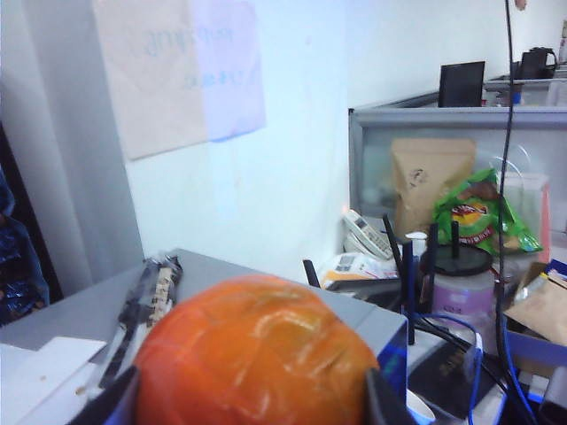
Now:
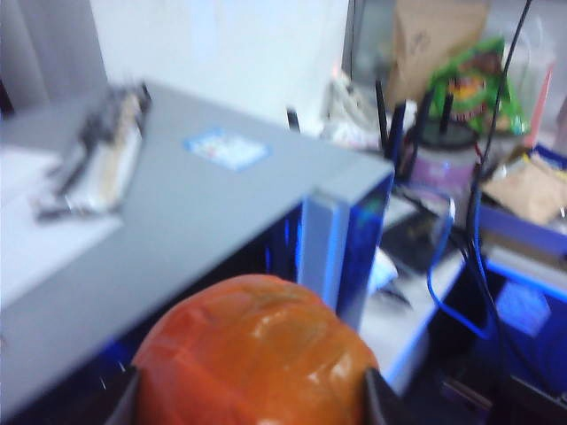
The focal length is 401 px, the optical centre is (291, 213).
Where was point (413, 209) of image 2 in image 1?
[440, 339]
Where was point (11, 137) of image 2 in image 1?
[60, 323]
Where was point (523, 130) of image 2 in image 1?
[534, 247]
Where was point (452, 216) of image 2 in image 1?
[479, 345]
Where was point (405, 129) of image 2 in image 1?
[417, 257]
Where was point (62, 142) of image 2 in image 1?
[104, 323]
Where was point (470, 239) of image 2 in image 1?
[506, 367]
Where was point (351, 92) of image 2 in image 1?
[361, 226]
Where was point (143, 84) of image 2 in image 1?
[175, 256]
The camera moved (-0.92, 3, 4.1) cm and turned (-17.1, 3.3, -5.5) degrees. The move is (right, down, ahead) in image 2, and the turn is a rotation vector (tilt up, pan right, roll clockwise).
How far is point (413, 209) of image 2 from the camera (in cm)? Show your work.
In image 1: (440, 339)
Lens distortion: small
With the camera's turn undone = (440, 339) rotated by (17.1, -3.3, 5.5) degrees = (401, 226)
Shift in y = 226 - 209 = 17 px
Pixels from centre = 226 - 213 = 13 px
Depth = (focal length · move down - pixels from centre · move ahead) / shift = (401 · 3 - 13 · 4.1) / 17 = (1203 - 53.3) / 17 = 1149.7 / 17 = 67.6 cm
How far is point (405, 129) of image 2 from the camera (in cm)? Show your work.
In image 1: (417, 257)
Lens distortion: small
With the camera's turn undone = (417, 257) rotated by (17.1, -3.3, 5.5) degrees = (394, 147)
Shift in y = 147 - 129 = 18 px
Pixels from centre = 147 - 213 = -66 px
Depth = (focal length · move down - pixels from centre · move ahead) / shift = (401 · 3 - (-66) · 4.1) / 18 = (1203 - (-270.6)) / 18 = 1473.6 / 18 = 81.9 cm
